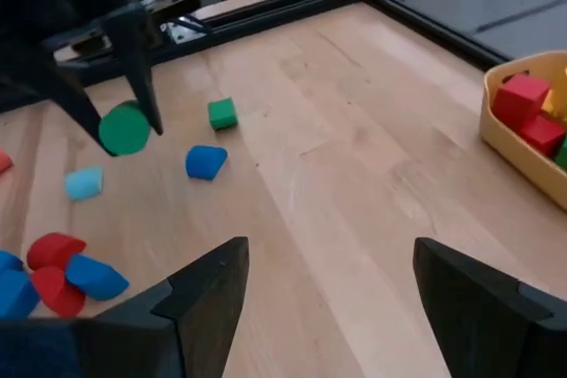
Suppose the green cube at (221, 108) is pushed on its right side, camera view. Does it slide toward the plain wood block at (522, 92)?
No.
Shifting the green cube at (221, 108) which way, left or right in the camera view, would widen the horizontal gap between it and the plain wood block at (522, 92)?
Left.
